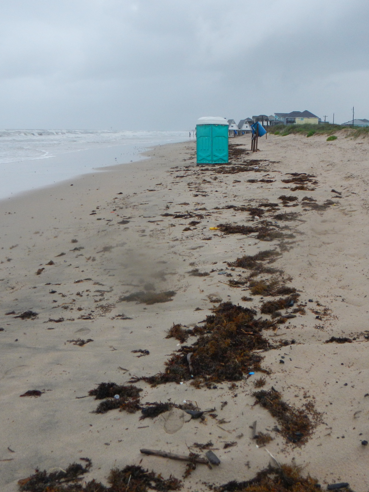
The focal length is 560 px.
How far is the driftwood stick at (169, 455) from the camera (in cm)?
281.8
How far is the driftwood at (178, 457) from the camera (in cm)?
281.8
